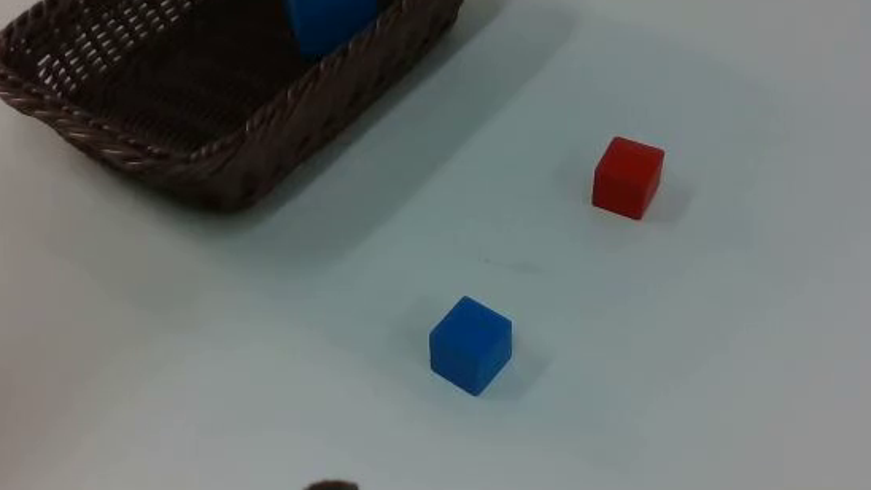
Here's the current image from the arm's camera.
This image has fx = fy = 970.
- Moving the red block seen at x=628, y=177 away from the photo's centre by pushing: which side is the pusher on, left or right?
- Left.
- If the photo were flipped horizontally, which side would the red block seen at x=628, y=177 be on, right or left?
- Left.
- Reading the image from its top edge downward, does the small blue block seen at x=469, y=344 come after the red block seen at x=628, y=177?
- Yes.
